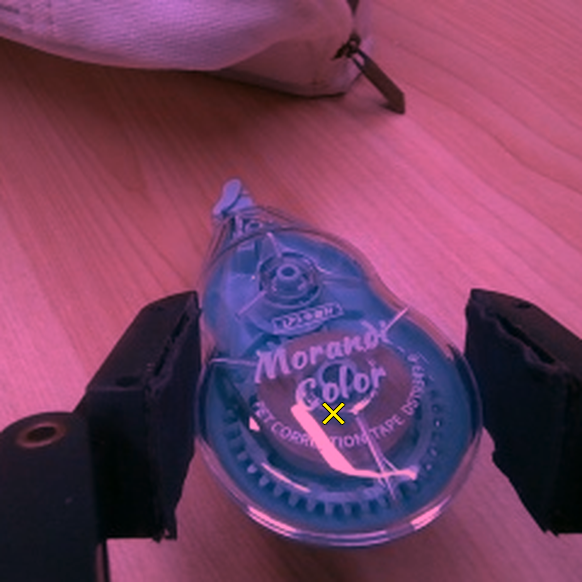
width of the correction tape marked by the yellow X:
2.3 inches.
